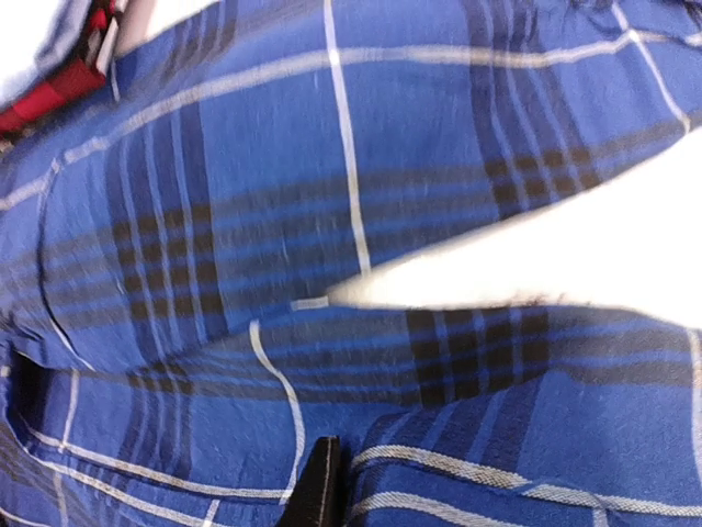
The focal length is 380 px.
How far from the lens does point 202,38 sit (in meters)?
0.156

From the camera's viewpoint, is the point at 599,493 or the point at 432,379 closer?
the point at 599,493

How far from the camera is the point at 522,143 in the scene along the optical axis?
0.360 feet

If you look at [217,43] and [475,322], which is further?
[217,43]

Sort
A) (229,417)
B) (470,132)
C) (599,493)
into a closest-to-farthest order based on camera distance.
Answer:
(599,493)
(470,132)
(229,417)

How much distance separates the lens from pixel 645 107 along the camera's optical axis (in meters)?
0.100

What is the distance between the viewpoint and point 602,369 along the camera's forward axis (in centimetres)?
9.7

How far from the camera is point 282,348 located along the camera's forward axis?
119mm

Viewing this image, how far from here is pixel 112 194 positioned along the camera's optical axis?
0.367 feet

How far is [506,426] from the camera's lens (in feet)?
0.308

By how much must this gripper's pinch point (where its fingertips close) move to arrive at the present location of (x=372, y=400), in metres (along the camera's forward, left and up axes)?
(0.026, -0.009, 0.006)

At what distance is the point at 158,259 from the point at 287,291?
0.045 metres

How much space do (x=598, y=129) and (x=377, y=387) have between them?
0.117 meters

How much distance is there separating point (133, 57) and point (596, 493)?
0.899ft

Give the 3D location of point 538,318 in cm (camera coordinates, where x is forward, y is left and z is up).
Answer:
(10.6, -6.1, -1.8)

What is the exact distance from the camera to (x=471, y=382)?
0.362 feet

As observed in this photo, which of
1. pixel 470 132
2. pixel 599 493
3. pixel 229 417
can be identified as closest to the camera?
pixel 599 493

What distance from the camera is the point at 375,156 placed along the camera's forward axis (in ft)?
0.352

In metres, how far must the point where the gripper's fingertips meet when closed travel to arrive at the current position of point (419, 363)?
0.036

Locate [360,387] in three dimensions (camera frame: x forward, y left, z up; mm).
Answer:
(119, -6, -41)

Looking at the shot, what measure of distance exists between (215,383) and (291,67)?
115 millimetres

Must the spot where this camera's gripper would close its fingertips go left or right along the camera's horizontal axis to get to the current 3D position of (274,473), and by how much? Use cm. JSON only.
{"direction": "left", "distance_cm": 2.6}

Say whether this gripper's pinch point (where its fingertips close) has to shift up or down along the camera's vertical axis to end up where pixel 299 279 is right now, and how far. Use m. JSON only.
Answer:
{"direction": "up", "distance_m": 0.046}

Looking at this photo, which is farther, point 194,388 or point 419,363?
point 194,388

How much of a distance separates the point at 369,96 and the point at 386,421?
0.099m

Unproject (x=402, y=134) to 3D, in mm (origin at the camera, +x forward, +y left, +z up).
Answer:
(106, -18, 37)

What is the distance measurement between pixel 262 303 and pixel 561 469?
0.102 m
